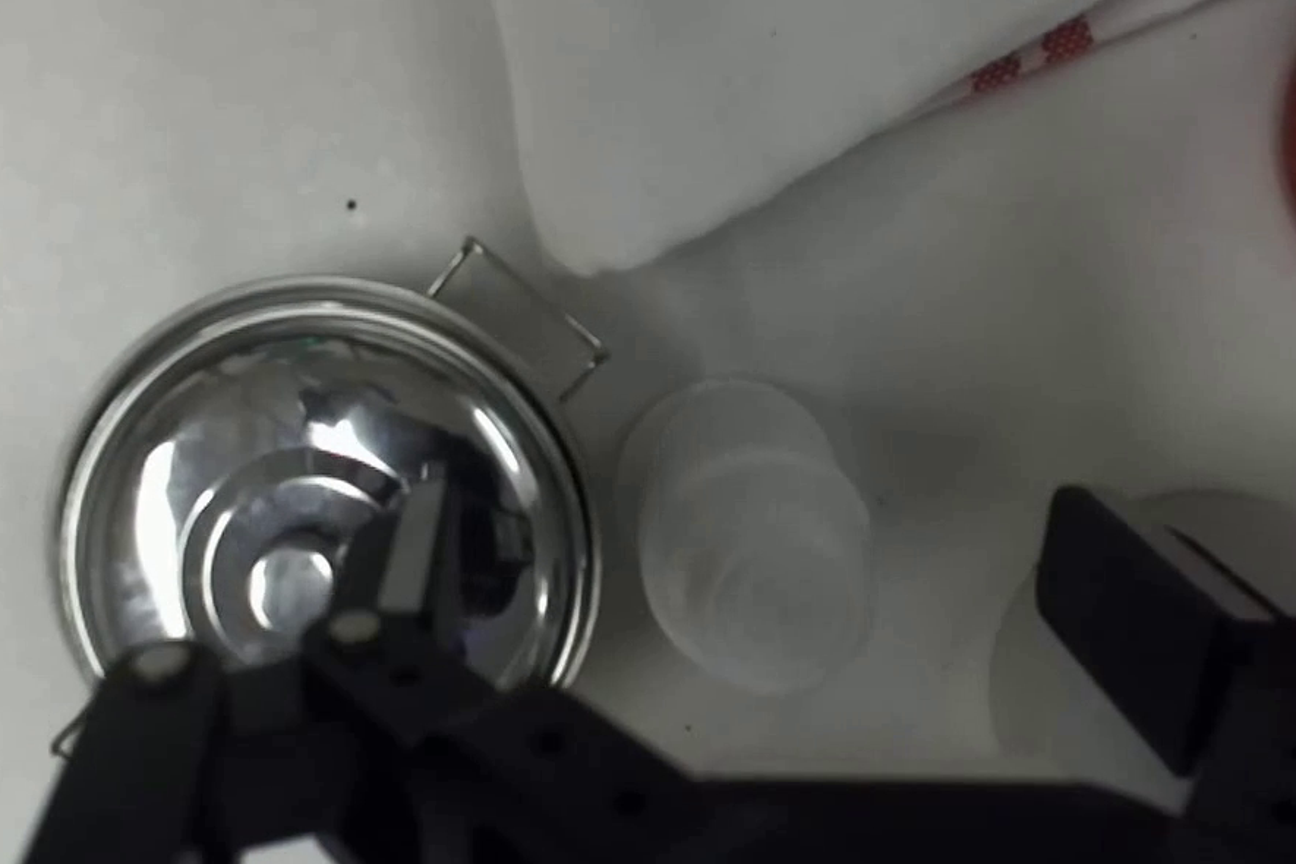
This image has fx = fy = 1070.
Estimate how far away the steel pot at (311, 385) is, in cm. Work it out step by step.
True size ≈ 9.2 cm
Edges: (71, 452), (582, 465)
Size in the image = √((582 − 71)² + (465 − 452)²) = 511 px
Depth = focal length × true size ÷ size in the image = 1070 × 9.2 ÷ 511 = 19.3 cm
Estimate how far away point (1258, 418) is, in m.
0.220
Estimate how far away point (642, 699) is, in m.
0.233
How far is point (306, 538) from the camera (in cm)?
18.2
